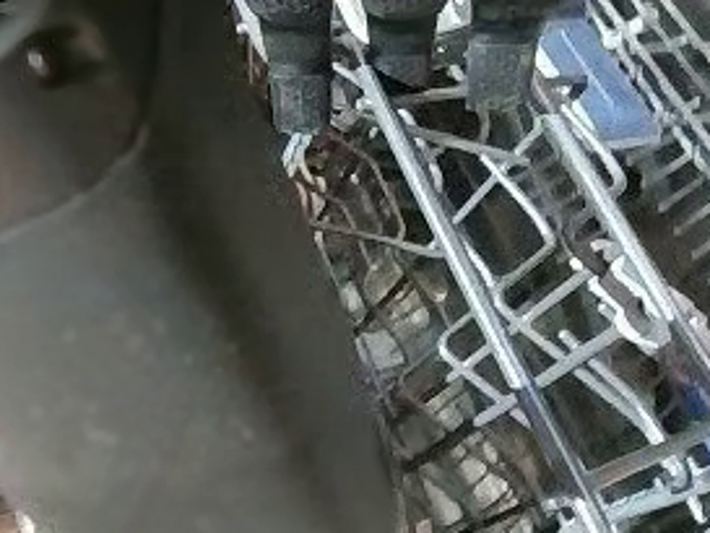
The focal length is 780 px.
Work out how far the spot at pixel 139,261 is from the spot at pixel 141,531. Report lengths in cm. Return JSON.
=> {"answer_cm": 3.1}
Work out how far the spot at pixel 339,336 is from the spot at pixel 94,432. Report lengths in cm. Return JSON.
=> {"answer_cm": 2.5}
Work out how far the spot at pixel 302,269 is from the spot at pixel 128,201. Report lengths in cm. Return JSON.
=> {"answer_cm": 2.1}
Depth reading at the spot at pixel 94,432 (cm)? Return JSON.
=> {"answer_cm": 6.3}
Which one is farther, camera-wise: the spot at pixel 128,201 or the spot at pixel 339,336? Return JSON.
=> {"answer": "spot at pixel 339,336"}
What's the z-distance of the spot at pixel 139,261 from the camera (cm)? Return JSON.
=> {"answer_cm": 5.5}
